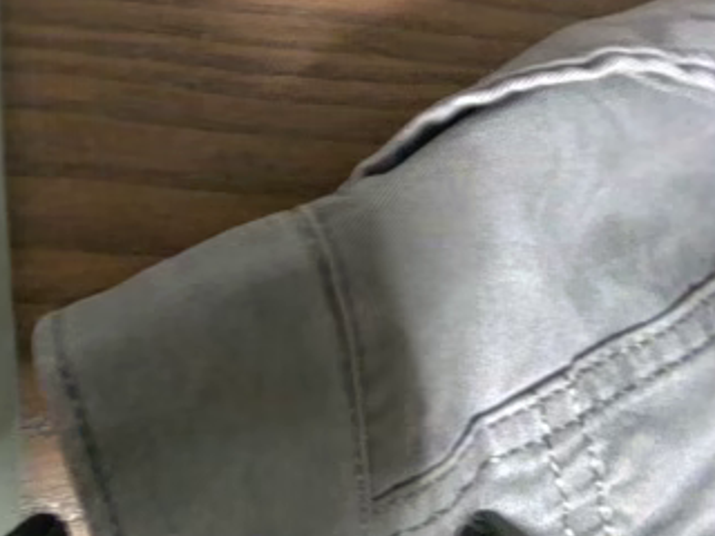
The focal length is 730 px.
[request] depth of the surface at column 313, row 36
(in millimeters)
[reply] 143 millimeters
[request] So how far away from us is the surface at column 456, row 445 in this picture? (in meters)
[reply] 0.121 meters
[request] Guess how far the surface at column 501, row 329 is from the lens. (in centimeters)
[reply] 13.4 centimeters
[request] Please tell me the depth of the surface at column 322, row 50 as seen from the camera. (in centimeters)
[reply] 14.4 centimeters
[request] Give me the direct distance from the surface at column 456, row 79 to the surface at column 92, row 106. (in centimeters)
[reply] 7.5 centimeters
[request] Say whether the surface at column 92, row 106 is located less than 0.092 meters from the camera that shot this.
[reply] Nope
